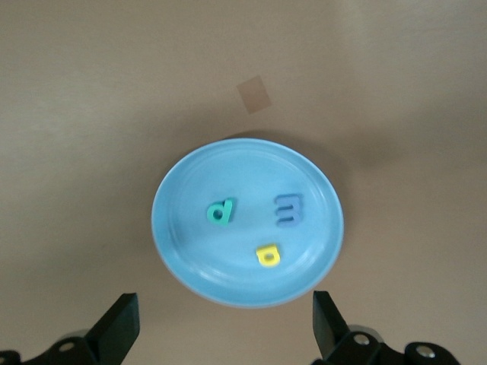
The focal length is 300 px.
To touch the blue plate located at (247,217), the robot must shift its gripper 1 centimeter right, 1 centimeter up and 16 centimeters forward.
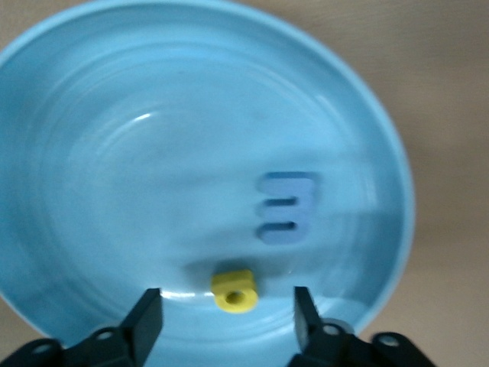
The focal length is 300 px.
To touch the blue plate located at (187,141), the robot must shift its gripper 2 centimeters left, 9 centimeters up and 2 centimeters back.
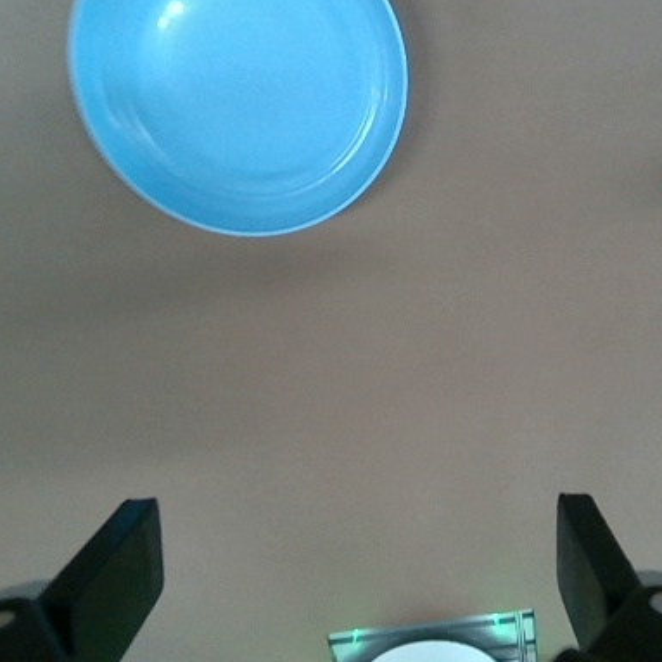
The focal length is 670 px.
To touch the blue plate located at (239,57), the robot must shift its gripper 9 centimeters left, 16 centimeters up and 26 centimeters forward.
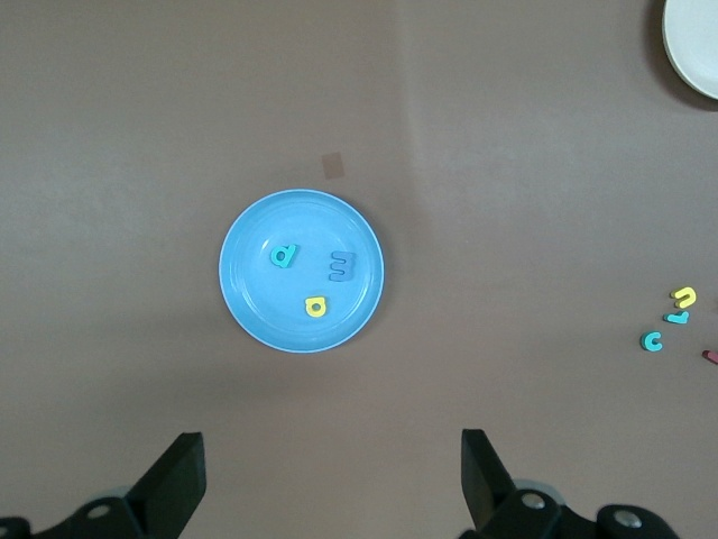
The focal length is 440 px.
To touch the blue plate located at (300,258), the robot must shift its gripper 7 centimeters left, 5 centimeters up and 38 centimeters forward.
